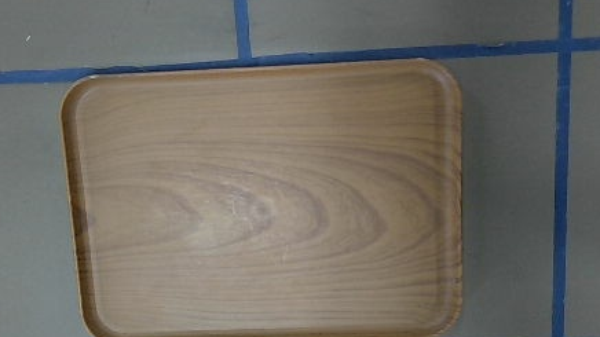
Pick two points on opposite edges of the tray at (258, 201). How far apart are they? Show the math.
Actual span ≈ 31.3 cm
Opposite edges: (71, 208), (462, 199)
Apparent span = √((462 - 71)² + (208 - 199)²) = 391 px
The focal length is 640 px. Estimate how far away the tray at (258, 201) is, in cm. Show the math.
Distance from the camera = focal length × actual span / apparent span = 640 × 31.3 / 391 = 51.2 cm
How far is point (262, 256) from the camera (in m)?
0.522
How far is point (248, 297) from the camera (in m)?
0.529
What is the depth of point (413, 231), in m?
0.512
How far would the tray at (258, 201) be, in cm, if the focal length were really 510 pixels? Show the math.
Distance from the camera = focal length × actual span / apparent span = 510 × 31.3 / 391 = 40.8 cm
